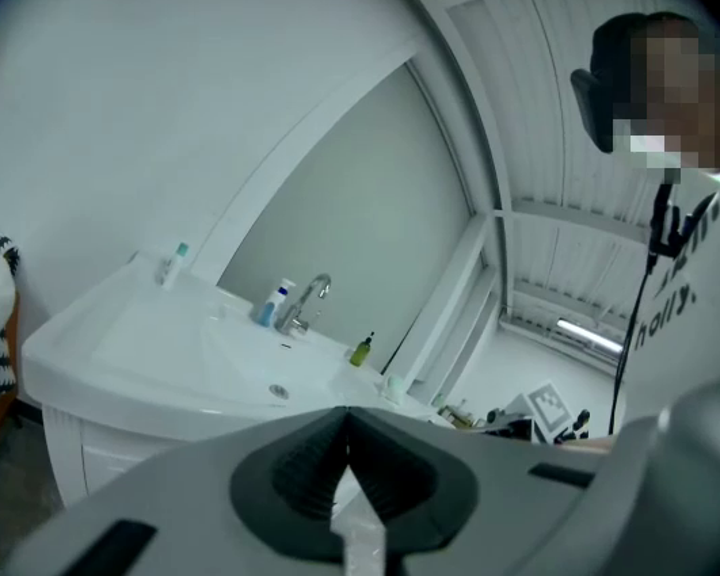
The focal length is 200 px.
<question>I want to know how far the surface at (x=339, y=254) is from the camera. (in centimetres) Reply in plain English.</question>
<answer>Seen from the camera, the surface at (x=339, y=254) lies at a depth of 106 cm.</answer>
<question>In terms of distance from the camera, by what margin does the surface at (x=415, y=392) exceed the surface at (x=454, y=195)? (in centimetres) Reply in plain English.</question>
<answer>Depth-wise, the surface at (x=415, y=392) exceeds the surface at (x=454, y=195) by 72 cm.</answer>
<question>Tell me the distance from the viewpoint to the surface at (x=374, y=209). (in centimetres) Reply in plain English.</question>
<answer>The surface at (x=374, y=209) appears at a camera distance of 113 cm.</answer>
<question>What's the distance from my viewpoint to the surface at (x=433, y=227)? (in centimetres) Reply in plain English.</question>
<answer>Relative to the camera, the surface at (x=433, y=227) sits at a depth of 159 cm.</answer>
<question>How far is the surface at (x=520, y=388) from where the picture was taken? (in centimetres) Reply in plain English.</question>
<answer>The range from the camera to the surface at (x=520, y=388) is 321 cm.</answer>
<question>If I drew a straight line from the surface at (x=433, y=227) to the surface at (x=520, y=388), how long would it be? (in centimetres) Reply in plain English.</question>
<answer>In the real scene, the surface at (x=433, y=227) and the surface at (x=520, y=388) are separated by 392 cm, point to point.</answer>
